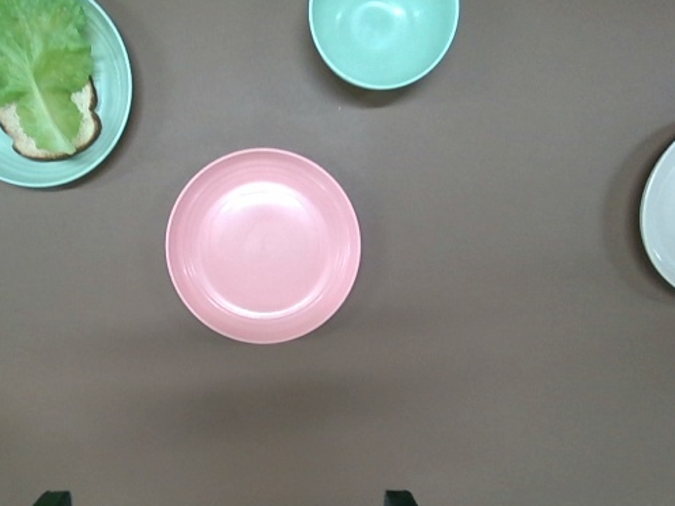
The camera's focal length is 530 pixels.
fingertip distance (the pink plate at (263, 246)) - 16 inches
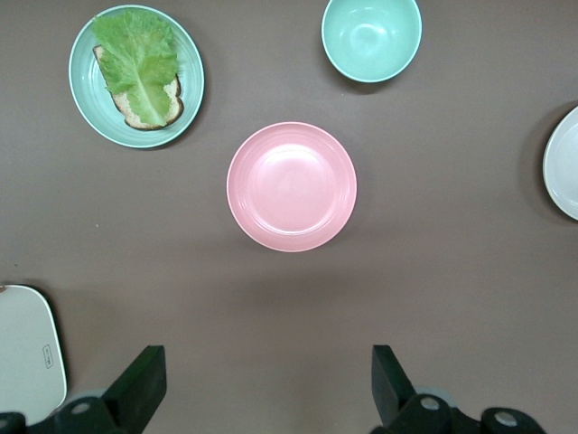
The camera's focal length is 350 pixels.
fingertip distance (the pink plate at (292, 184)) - 16 inches
